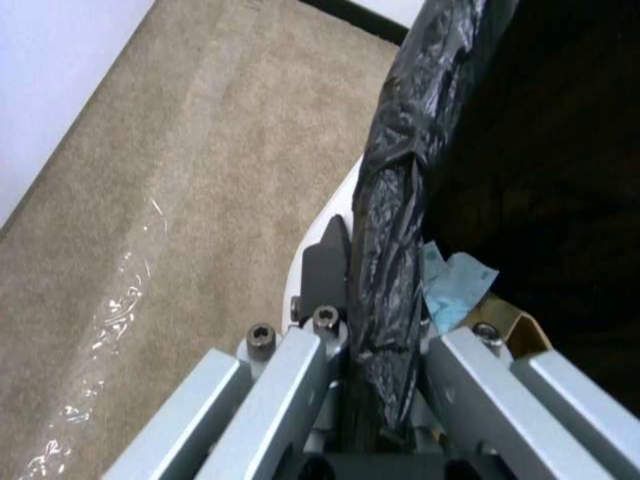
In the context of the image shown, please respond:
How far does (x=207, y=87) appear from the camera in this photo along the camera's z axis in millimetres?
712

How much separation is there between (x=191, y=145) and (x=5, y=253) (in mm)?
301

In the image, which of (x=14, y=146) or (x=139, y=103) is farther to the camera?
(x=139, y=103)

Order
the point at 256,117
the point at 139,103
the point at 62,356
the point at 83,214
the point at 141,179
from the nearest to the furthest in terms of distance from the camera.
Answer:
the point at 62,356 < the point at 83,214 < the point at 141,179 < the point at 139,103 < the point at 256,117

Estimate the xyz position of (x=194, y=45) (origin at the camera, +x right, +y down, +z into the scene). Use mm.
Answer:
(-297, -346, 765)

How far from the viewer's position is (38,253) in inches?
17.99

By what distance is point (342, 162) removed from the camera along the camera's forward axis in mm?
730

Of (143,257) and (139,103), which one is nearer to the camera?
(143,257)

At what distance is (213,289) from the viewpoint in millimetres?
510

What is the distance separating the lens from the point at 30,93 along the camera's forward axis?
1.480 feet

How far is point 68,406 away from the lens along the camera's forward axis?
15.37 inches

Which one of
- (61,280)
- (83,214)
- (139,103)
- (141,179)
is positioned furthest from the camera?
(139,103)

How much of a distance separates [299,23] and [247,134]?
0.418 meters

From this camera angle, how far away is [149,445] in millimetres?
63

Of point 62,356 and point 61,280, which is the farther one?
point 61,280

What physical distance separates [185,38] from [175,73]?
111 mm

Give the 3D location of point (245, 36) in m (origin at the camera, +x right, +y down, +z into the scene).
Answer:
(-0.193, -0.398, 0.844)

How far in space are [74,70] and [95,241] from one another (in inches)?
8.90

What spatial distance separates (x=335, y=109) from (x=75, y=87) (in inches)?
20.87

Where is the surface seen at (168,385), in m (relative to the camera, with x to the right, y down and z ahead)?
(-0.202, 0.146, 0.432)

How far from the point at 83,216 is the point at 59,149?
10.8cm

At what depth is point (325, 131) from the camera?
0.761m

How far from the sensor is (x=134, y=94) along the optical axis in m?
0.641
